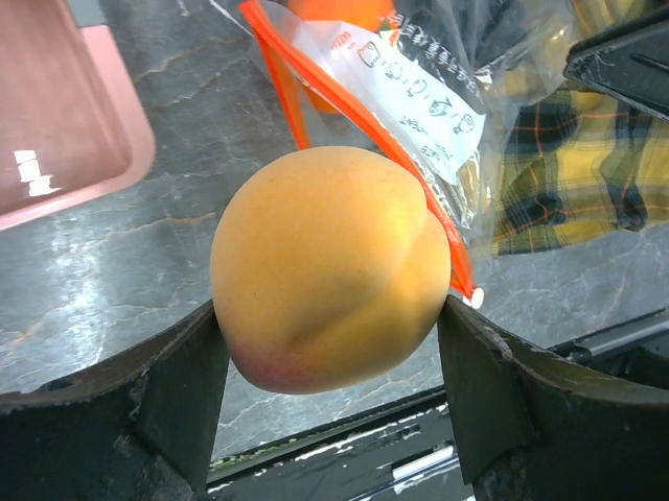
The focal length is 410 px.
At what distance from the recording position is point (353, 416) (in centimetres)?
34.8

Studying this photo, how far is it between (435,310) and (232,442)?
0.24m

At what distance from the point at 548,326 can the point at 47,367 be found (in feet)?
1.48

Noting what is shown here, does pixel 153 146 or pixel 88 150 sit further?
pixel 88 150

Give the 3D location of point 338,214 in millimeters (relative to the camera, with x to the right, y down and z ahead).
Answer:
(-1, -10, 110)

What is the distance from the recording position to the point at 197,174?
10.56 inches

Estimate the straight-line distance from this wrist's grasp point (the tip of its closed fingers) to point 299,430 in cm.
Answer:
22.1

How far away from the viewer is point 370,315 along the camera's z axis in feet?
0.37

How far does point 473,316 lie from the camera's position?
0.12 meters

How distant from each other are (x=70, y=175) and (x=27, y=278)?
0.07 m

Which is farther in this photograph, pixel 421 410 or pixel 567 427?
pixel 421 410

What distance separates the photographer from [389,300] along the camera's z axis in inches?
4.50

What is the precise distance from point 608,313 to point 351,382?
1.601 ft

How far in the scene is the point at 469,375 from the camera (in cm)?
11.0

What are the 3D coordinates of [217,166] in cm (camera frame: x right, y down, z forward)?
(-8.3, -5.6, 27.3)

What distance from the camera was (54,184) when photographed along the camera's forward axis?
0.23 meters

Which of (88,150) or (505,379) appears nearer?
(505,379)

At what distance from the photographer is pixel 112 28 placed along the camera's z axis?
23.7cm

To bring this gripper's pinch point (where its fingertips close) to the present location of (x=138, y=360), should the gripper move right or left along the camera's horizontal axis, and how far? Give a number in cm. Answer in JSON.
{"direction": "left", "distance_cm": 4.2}

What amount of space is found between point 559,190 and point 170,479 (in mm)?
415

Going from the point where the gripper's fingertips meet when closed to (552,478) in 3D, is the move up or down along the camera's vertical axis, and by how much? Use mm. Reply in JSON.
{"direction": "down", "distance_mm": 21}

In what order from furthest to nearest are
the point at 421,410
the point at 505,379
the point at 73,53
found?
1. the point at 421,410
2. the point at 73,53
3. the point at 505,379

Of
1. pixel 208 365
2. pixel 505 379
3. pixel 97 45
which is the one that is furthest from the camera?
pixel 97 45

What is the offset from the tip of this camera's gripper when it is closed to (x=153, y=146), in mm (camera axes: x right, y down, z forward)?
(-82, -65, 32)

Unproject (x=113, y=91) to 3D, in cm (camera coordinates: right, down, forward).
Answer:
(-9.7, -6.8, 17.2)

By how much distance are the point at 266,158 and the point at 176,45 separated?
8.8 cm

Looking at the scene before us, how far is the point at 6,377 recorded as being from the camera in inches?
9.37
